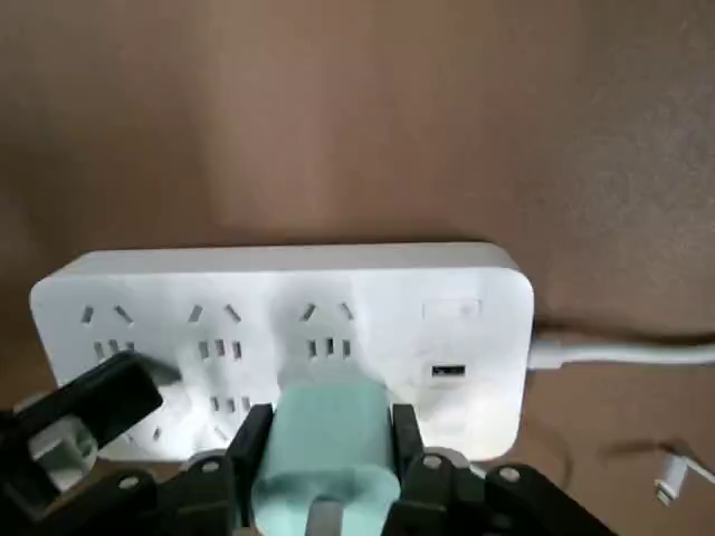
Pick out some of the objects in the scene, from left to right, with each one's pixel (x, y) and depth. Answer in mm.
- white power strip: [445, 327]; 154 mm
- white usb cable: [668, 485]; 193 mm

